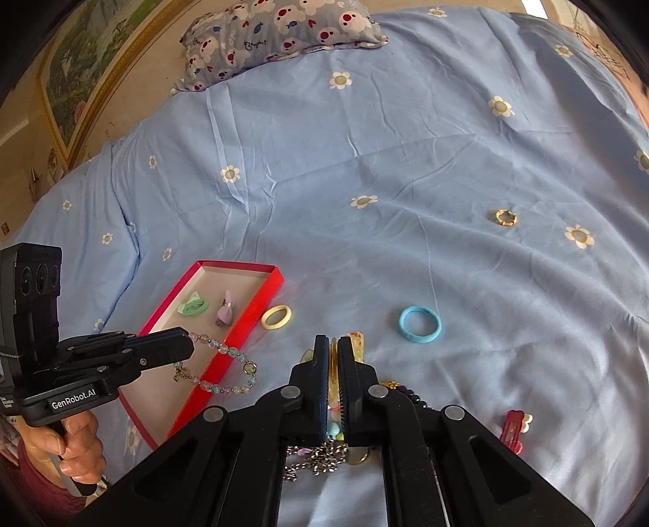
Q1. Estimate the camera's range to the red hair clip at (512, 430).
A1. 10.9cm from the camera.

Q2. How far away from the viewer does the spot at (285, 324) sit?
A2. About 28.1cm from the camera.

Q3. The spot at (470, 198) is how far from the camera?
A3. Around 30.2cm.

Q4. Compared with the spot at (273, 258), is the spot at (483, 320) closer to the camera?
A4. yes

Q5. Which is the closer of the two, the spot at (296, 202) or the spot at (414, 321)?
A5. The closer one is the spot at (414, 321).

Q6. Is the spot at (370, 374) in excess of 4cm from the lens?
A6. yes

